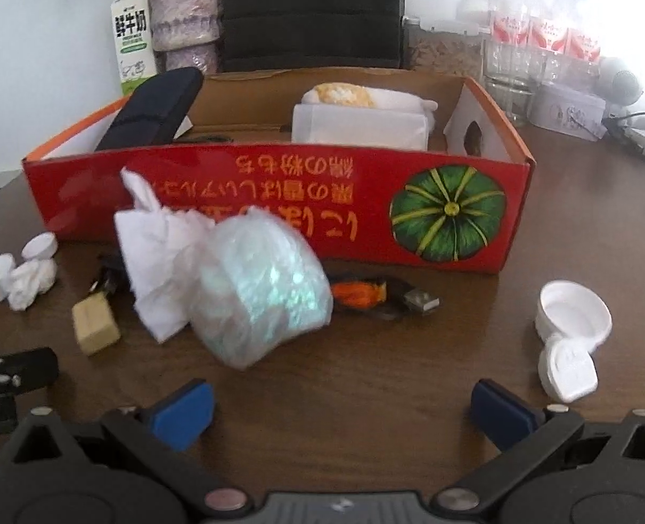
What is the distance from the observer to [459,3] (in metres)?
0.502

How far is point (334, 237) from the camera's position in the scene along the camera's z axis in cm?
21.6

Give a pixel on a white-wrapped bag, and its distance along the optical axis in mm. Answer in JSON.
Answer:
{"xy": [258, 289], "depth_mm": 142}

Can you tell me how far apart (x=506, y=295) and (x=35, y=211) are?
413mm

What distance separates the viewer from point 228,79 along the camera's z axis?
0.390 m

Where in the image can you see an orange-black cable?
[369,294]

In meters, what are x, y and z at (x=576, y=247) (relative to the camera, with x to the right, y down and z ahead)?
(0.177, -0.013, 0.237)

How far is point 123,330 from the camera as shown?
0.189 m

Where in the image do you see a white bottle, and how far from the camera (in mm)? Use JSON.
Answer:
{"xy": [359, 127], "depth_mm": 230}

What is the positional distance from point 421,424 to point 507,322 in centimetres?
7.7

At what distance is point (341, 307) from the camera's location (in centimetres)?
19.8

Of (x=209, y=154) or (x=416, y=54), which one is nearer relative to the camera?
(x=209, y=154)

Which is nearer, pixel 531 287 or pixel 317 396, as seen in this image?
pixel 317 396

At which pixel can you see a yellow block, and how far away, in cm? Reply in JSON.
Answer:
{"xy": [95, 329], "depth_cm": 17.4}

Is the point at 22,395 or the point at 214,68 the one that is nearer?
the point at 22,395

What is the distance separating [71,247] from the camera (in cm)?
25.6

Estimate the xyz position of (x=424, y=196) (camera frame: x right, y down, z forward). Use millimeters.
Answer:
(50, -33, 190)

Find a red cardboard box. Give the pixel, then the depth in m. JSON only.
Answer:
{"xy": [290, 204], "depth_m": 0.208}

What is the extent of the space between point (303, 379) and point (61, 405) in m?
0.120

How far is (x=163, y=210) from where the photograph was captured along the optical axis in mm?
193

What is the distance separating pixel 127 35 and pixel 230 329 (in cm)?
64.9

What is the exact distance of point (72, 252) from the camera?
0.251 m
